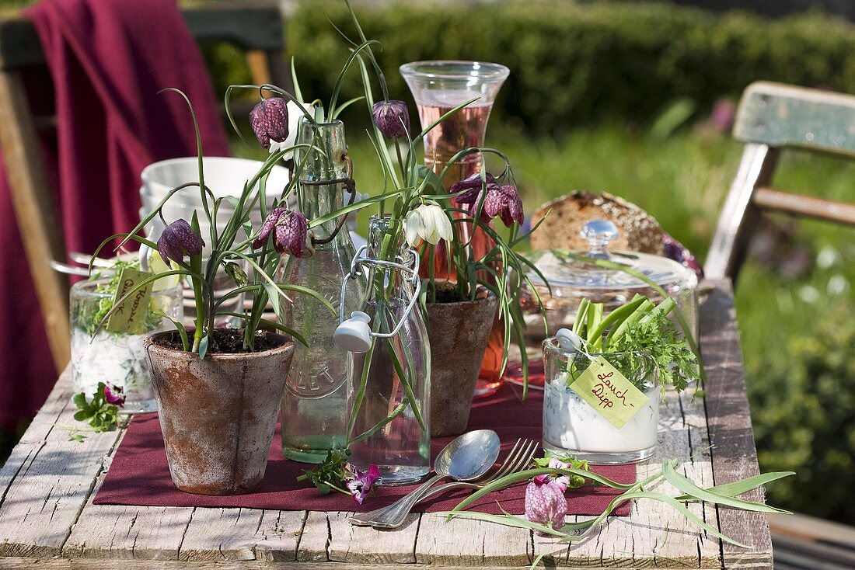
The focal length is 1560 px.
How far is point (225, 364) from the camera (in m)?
1.138
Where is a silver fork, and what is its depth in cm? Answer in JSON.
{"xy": [401, 513], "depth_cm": 116.2}
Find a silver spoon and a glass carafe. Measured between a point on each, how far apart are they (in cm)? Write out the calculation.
Silver spoon: at (445, 464), depth ≈ 123.2 cm
Glass carafe: at (308, 314), depth ≈ 123.5 cm
Difference in the image plane ≈ 16.1 cm
Depth difference = 123.5 − 123.2 = 0.3 cm
Straight-line distance = √(difference in the image plane² + depth difference²) = √(16.1² + 0.3²) = 16.1 cm
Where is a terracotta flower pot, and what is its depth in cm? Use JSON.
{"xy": [217, 413], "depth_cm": 115.5}
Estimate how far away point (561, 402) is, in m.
1.248
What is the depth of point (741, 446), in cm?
130.5
